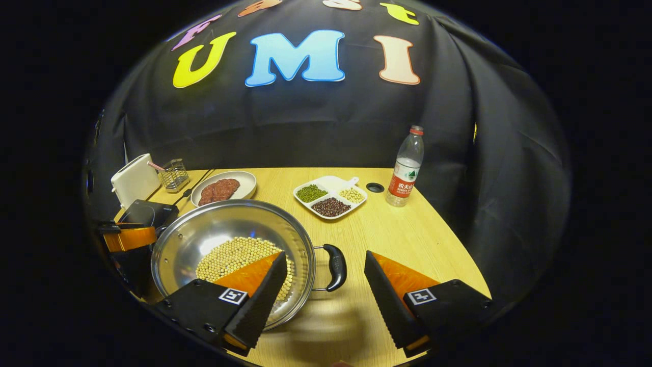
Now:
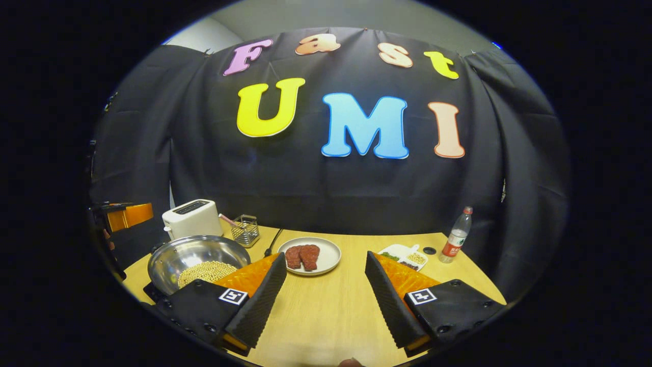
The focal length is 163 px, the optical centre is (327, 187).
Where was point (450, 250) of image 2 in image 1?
[398, 186]
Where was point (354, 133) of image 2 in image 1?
[280, 62]
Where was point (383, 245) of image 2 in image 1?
[314, 177]
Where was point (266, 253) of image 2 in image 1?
[185, 192]
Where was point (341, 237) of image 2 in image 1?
[270, 171]
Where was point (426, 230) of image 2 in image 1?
[372, 164]
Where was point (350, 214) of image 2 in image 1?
[279, 146]
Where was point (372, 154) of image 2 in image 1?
[300, 78]
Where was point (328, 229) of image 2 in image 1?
[260, 165]
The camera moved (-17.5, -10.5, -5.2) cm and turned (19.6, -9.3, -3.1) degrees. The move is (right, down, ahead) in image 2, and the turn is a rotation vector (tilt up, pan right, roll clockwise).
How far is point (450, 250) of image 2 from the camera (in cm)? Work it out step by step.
In image 1: (398, 186)
Lens distortion: too large to triangulate
Estimated depth ≈ 38.8 cm
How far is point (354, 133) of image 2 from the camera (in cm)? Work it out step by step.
In image 1: (280, 62)
Lens distortion: too large to triangulate
Estimated depth ≈ 61.1 cm
